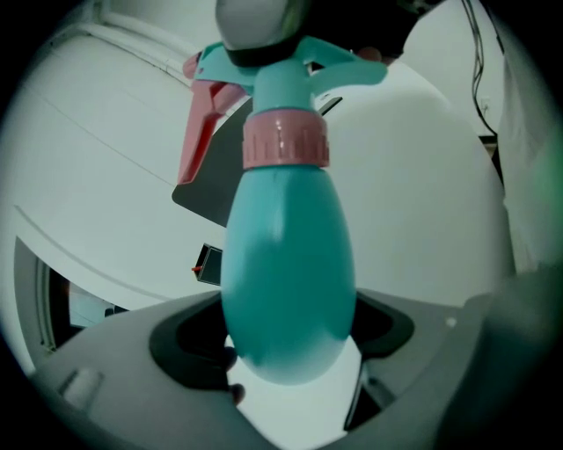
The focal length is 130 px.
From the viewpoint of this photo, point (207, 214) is 13.4 inches away.
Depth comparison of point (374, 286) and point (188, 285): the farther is point (188, 285).
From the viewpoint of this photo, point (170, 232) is 17.4 inches away.
